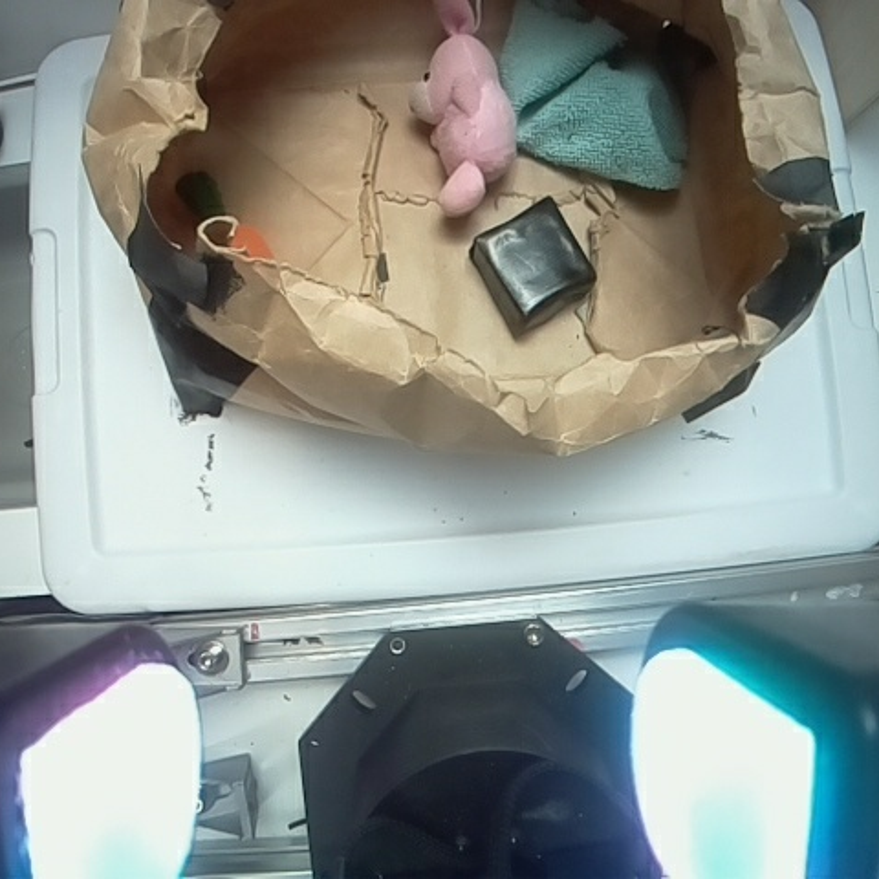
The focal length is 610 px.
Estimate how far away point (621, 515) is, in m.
0.287
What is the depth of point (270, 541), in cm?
29.1
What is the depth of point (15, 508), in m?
0.303
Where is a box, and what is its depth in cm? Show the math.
Location: (535, 260)
Edge pixels: (507, 222), (558, 311)
Size in the image = sqrt((558 - 507)**2 + (311 - 222)**2) = 103 px
Real size ~ 4.8 cm
Depth = focal length * real size / size in the image = 610 * 4.8 / 103 = 28.4 cm
